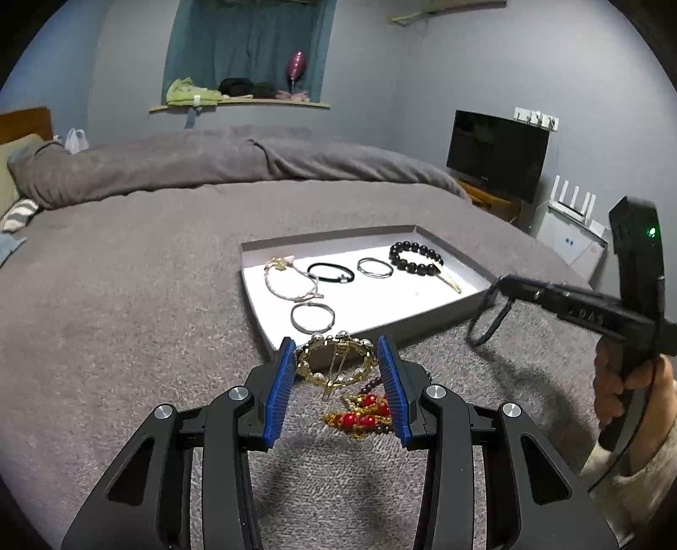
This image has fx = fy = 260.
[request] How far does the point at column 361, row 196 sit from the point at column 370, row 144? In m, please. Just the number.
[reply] 2.120
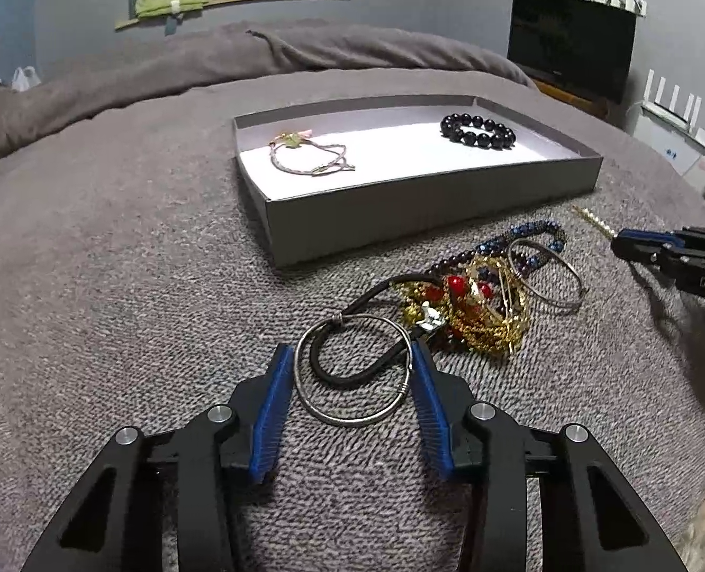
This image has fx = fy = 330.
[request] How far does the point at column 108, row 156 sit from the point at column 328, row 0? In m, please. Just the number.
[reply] 2.241
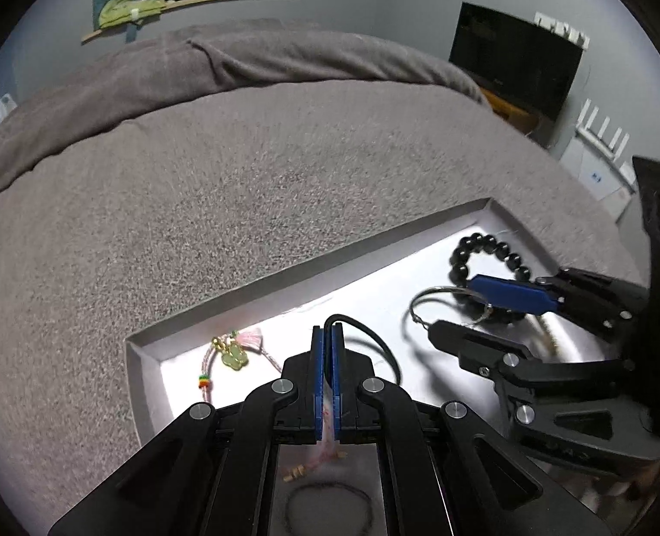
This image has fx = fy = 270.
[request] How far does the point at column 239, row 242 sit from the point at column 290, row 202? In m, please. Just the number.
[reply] 0.058
